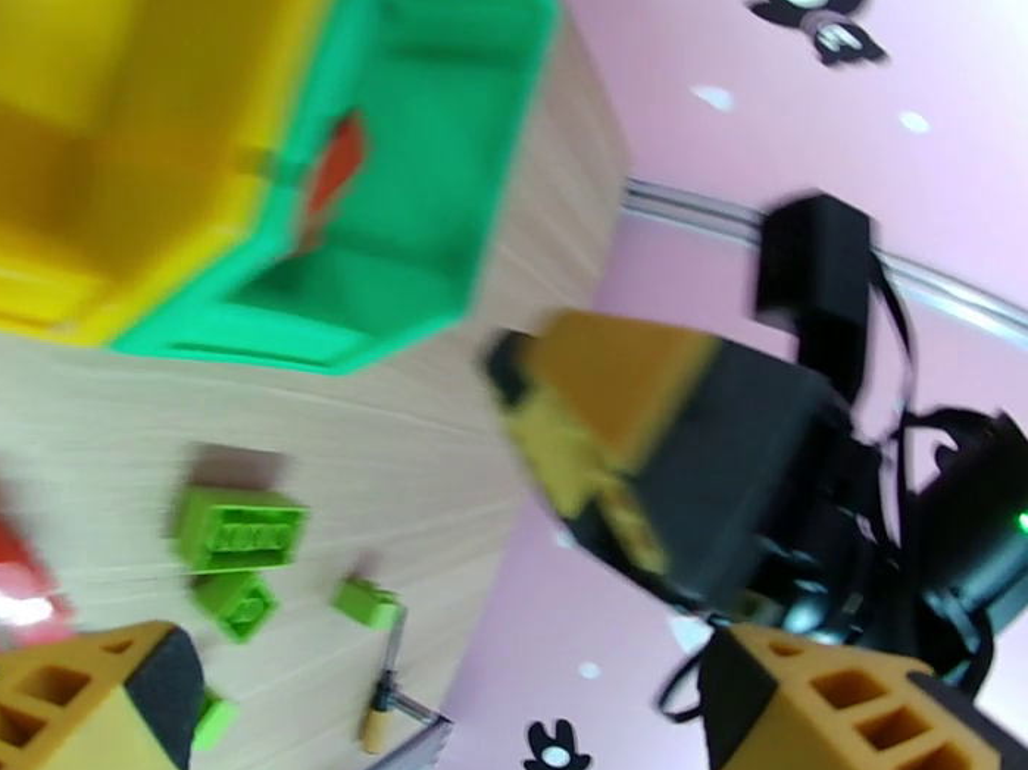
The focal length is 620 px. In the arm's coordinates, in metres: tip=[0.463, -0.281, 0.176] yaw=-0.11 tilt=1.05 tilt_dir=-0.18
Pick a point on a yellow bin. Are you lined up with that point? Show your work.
Yellow bin: pixel (78, 77)
Spot straight below the gripper: (11, 386)
Error right in the image ≈ 0.044 m
Error up in the image ≈ 0.086 m
Image right, in the arm's axes = (cos(yaw), sin(yaw)) = (cos(-0.11), sin(-0.11)) = (0.994, -0.110)
Image up, in the arm's axes = (-sin(yaw), cos(yaw)) = (0.110, 0.994)
Move = error right * image right + error up * image up = 0.044 * (0.994, -0.110) + 0.086 * (0.110, 0.994) = (0.053, 0.081) m
Target = tip + move = (0.463, -0.281) + (0.053, 0.081) = (0.516, -0.200) m
Distance to move = sqrt(0.053^2 + 0.081^2) = 0.097 m
Lined up (within 0.02 m)? 0.097 >= 0.02, so no
